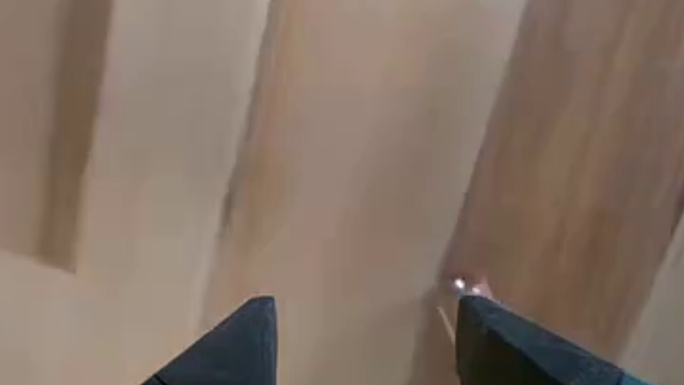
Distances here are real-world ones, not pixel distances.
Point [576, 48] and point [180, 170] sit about 9 cm from each other.
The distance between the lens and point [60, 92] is 15 cm.
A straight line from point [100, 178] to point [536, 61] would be 10 cm long.
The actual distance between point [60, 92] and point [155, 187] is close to 3 cm.
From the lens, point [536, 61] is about 13 cm away.
